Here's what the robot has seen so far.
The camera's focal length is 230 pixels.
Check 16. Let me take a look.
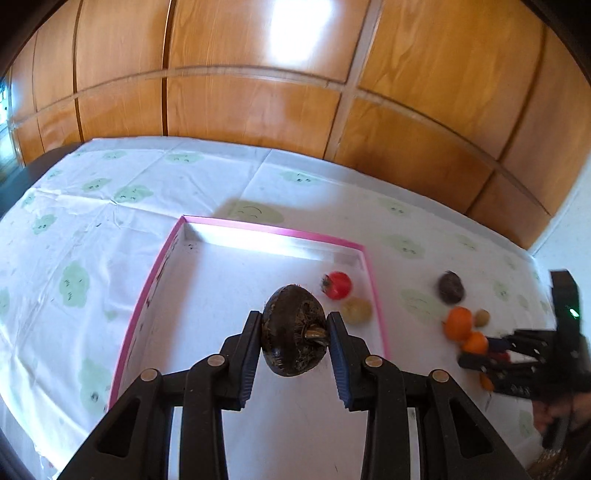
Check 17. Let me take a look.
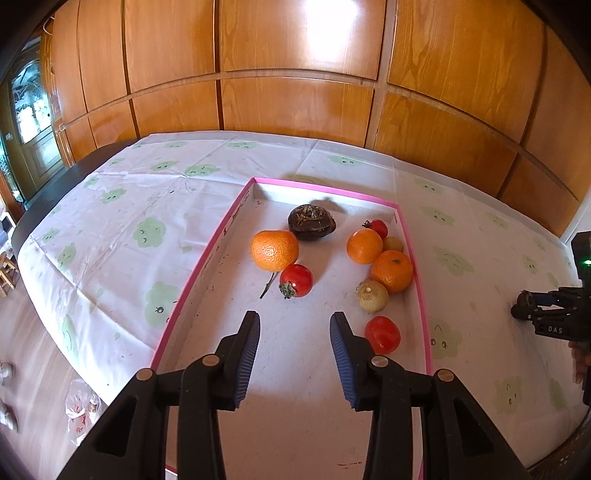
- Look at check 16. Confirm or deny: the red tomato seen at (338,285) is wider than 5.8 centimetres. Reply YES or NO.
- NO
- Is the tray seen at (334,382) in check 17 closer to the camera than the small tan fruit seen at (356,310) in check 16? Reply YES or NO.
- YES
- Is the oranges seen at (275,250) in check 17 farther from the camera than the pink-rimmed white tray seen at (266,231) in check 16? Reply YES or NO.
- NO
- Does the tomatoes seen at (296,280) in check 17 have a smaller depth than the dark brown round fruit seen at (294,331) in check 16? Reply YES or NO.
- NO
